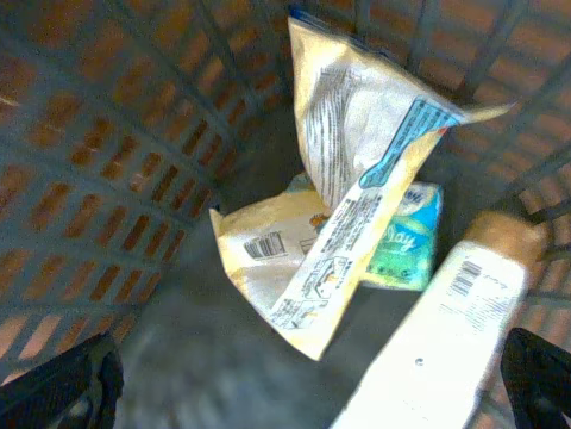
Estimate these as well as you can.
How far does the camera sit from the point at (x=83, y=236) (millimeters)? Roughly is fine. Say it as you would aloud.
Two hundred eleven millimetres
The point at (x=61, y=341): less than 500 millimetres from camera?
Yes
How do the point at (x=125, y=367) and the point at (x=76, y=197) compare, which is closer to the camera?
The point at (x=76, y=197)
